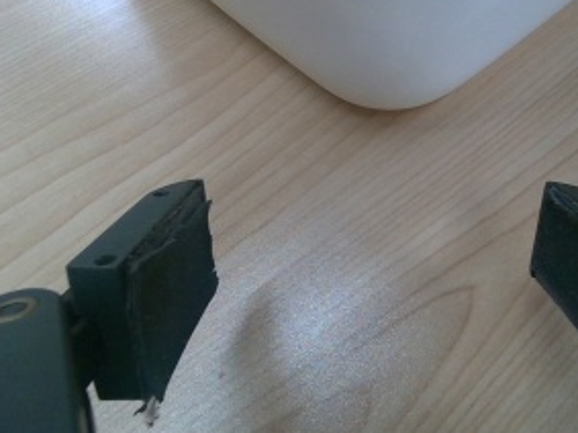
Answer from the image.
**Question:** Is point [152, 417] farther from the camera than point [421, 109]?
Options: No | Yes
**Answer:** No

**Question:** Tell me which of point [148, 231] and point [397, 115] is more distant from the lens.
Options: point [148, 231] | point [397, 115]
**Answer:** point [397, 115]

**Question:** Estimate the real-world distance between point [397, 115] and point [344, 84].
Options: 2.4 cm | 1.2 cm
**Answer:** 2.4 cm

**Question:** What distance separates point [27, 248] from point [421, 109]?
Options: 25.8 cm | 3.8 cm | 7.2 cm | 13.6 cm
**Answer:** 13.6 cm

**Question:** What's the z-distance of point [27, 248] from the camera?
Options: 14.9 cm | 9.4 cm
**Answer:** 14.9 cm

**Question:** From the camera's point of view, is point [344, 84] more than 23 cm away?
Options: No | Yes
**Answer:** No

**Question:** How far away does point [397, 235] sit from the point where this was shot?
Options: 27.2 cm | 13.2 cm | 56.4 cm | 6.4 cm
**Answer:** 13.2 cm

